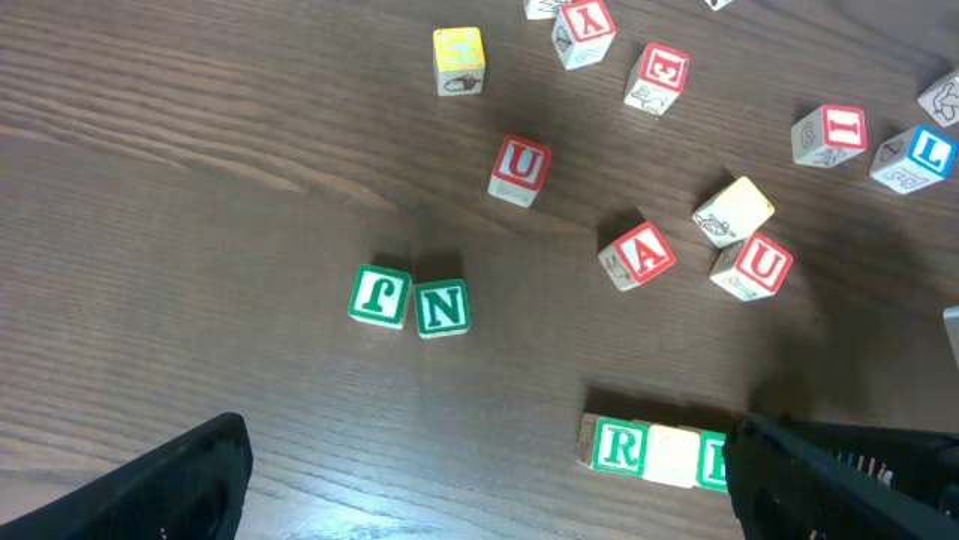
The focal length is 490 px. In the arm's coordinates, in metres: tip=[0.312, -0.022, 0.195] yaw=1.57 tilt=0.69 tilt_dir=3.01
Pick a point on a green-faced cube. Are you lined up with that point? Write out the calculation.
Green-faced cube: at (381, 287)
Where the gripper would land, going straight down: (442, 404)
Gap right in the image: about -0.036 m
Gap up in the image: about 0.064 m
Image right, in the arm's axes = (cos(yaw), sin(yaw)) = (cos(1.57), sin(1.57)) = (0.001, 1.000)
Image up, in the arm's axes = (-sin(yaw), cos(yaw)) = (-1.000, 0.001)
Move = gap right * image right + gap up * image up = -0.036 * (0.001, 1.000) + 0.064 * (-1.000, 0.001) = (-0.064, -0.036) m
New position = tip + move = (0.312, -0.022) + (-0.064, -0.036) = (0.248, -0.058) m
Length of the move = sqrt((-0.064)^2 + (-0.036)^2) = 0.073 m
Lined up (within 0.02 m)? 0.073 >= 0.02, so no
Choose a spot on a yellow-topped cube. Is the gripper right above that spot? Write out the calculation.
Yellow-topped cube: at (457, 53)
Where the gripper would land, going straight down: (442, 404)
Gap right in the image: about 0.003 m
Gap up in the image: about 0.214 m
Image right, in the arm's axes = (cos(yaw), sin(yaw)) = (cos(1.57), sin(1.57)) = (0.001, 1.000)
Image up, in the arm's axes = (-sin(yaw), cos(yaw)) = (-1.000, 0.001)
Move = gap right * image right + gap up * image up = 0.003 * (0.001, 1.000) + 0.214 * (-1.000, 0.001) = (-0.214, 0.003) m
New position = tip + move = (0.312, -0.022) + (-0.214, 0.003) = (0.098, -0.019) m
Length of the move = sqrt((-0.214)^2 + 0.003^2) = 0.214 m
Lined up (within 0.02 m)? 0.214 >= 0.02, so no
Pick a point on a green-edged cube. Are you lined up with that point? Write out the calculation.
Green-edged cube: at (711, 477)
Where the gripper would land, going straight down: (442, 404)
Gap right in the image: about 0.149 m
Gap up in the image: about -0.038 m
Image right, in the arm's axes = (cos(yaw), sin(yaw)) = (cos(1.57), sin(1.57)) = (0.001, 1.000)
Image up, in the arm's axes = (-sin(yaw), cos(yaw)) = (-1.000, 0.001)
Move = gap right * image right + gap up * image up = 0.149 * (0.001, 1.000) + (-0.038) * (-1.000, 0.001) = (0.038, 0.149) m
New position = tip + move = (0.312, -0.022) + (0.038, 0.149) = (0.350, 0.127) m
Length of the move = sqrt(0.038^2 + 0.149^2) = 0.154 m
Lined up (within 0.02 m)? 0.154 >= 0.02, so no
